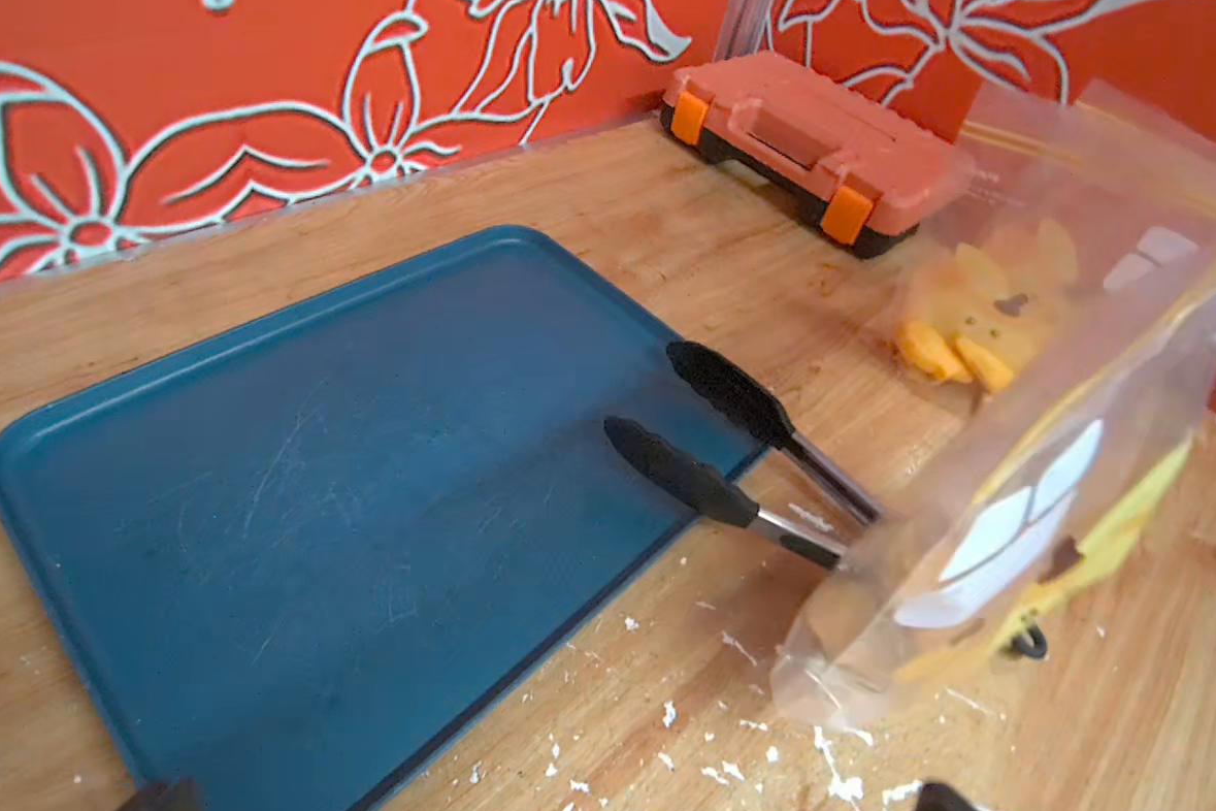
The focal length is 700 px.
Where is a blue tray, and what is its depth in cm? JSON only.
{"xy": [319, 524], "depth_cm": 35.8}
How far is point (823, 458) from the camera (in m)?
0.420
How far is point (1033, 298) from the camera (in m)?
0.463
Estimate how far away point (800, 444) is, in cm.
42.1
